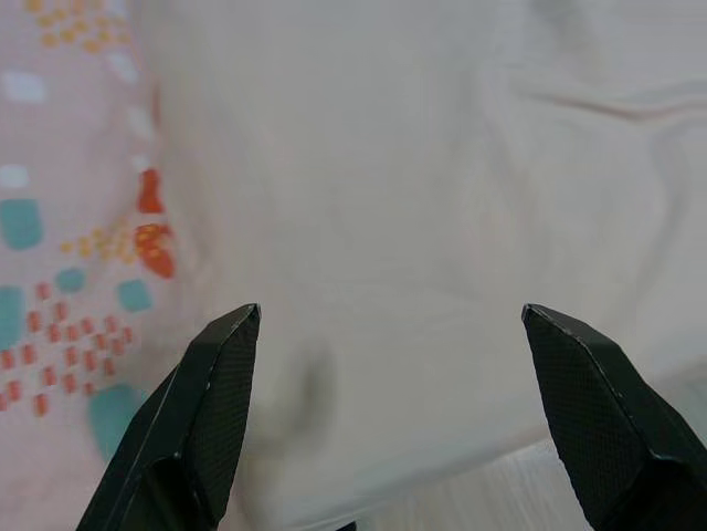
Depth to the spot at (590, 516), please.
79 millimeters.
How much distance separates the camera from the spot at (413, 456)?
289 millimeters.
farther from camera: the spot at (392, 97) or the spot at (207, 285)?
The spot at (392, 97).
Judging from the image, how far is the spot at (590, 516) from the spot at (65, 345)?
198 millimeters.
